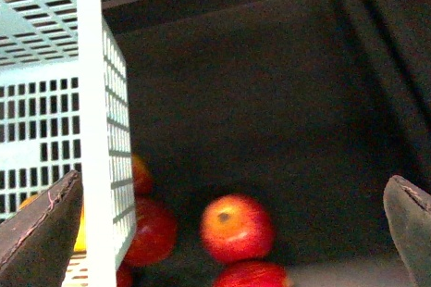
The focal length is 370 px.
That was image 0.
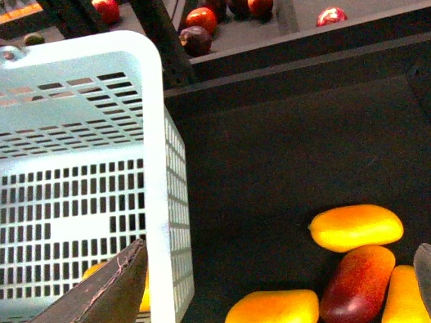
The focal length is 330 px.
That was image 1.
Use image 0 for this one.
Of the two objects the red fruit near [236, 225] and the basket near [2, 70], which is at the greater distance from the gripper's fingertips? the basket
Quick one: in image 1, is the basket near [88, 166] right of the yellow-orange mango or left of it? left
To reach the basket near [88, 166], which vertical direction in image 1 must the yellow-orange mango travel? up
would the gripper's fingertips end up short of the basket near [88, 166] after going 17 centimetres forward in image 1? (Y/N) Y
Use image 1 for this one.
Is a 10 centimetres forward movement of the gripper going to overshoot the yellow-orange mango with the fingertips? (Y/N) N
